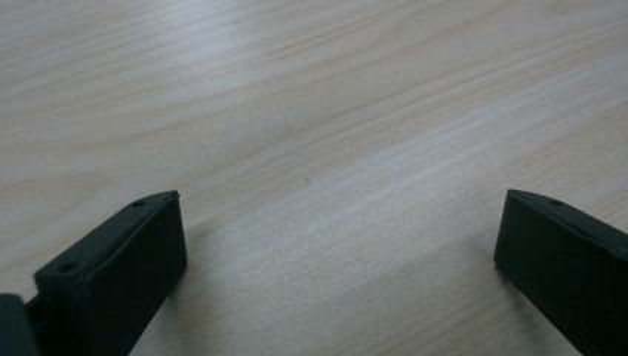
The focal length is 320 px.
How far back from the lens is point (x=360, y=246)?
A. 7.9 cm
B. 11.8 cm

B.

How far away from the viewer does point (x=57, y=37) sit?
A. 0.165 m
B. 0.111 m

A.

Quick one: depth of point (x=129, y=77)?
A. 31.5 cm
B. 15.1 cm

B.

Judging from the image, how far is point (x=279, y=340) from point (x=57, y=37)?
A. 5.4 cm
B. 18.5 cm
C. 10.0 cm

B.

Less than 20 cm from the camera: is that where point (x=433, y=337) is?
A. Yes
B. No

A.

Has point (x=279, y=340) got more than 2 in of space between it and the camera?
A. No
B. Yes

B.

